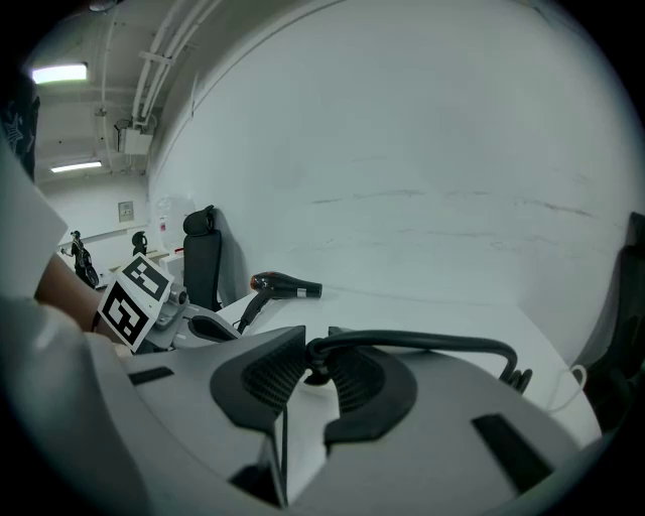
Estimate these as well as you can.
Estimate the extra distance from the camera to point (358, 138) compared with point (438, 155). [cm] Answer: 8.4
Estimate the extra distance from the camera to point (192, 224) compared with point (399, 170). [cm] Answer: 40.8
Estimate the extra distance from the camera to point (231, 204) compared with point (290, 297). [cm] Answer: 24.4
What depth does the camera see point (225, 203) at? [cm] Answer: 74.1
how far point (358, 138) from point (290, 297)
[cm] Answer: 53.3
Can you measure point (399, 170) to point (225, 203)? [cm] Answer: 84.2
Distance, point (231, 204) to point (438, 155)? [cm] Answer: 88.8
